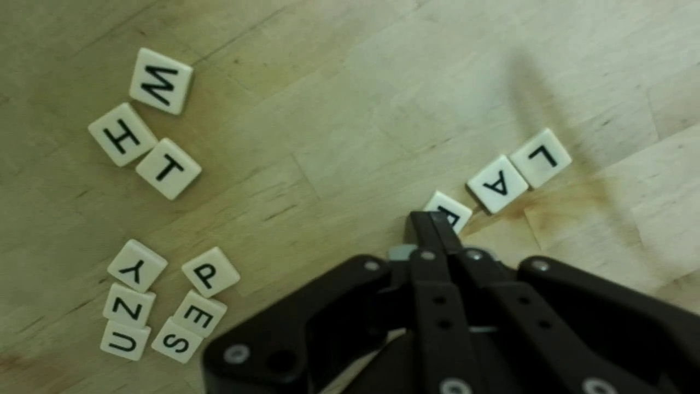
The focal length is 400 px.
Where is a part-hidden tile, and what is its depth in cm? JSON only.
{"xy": [453, 205], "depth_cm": 17.0}
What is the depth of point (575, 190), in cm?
17.2
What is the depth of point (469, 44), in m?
0.15
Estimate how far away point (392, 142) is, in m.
0.16
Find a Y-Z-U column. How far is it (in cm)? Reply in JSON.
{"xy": [128, 305], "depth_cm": 17.9}
